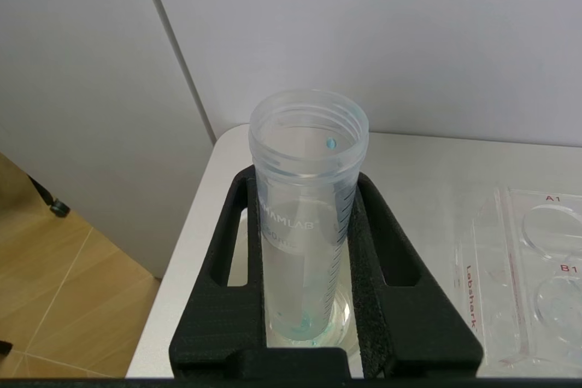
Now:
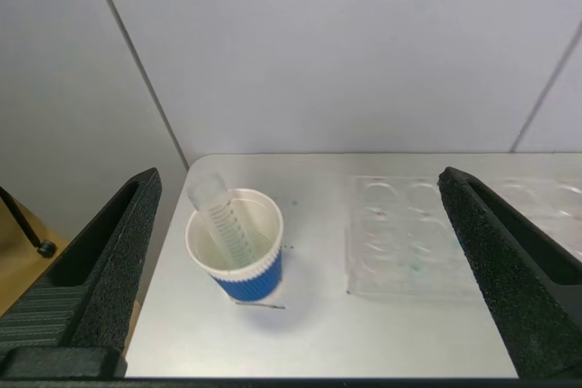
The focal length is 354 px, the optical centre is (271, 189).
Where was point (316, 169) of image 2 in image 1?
[402, 160]
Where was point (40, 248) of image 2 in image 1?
[53, 207]
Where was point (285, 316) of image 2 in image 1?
out of view
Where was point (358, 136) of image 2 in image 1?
[479, 115]
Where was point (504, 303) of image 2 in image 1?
on the gripper
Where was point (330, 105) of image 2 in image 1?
[451, 62]
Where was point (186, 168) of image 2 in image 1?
[212, 140]
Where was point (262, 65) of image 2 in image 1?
out of view
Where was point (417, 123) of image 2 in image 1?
out of view
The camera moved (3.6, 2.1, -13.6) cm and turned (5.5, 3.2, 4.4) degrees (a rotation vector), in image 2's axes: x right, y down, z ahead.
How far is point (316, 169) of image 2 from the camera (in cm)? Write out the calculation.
In image 1: (402, 160)
Lens distortion: small
Without the rotation = (402, 160) rotated by (-5.5, -3.2, -4.4) degrees = (378, 185)
Shift in x = 378 - 316 = 62 px
Pixels from centre = 378 - 271 = 107 px
Depth = (focal length * move right - pixels from centre * move ahead) / shift = (354 * 3.6 - 107 * (-13.6)) / 62 = (1274.4 - (-1455.2)) / 62 = 2729.6 / 62 = 44.0 cm
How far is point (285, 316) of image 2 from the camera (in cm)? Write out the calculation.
In image 1: out of view, so can't triangulate
Depth ~ 33.2 cm
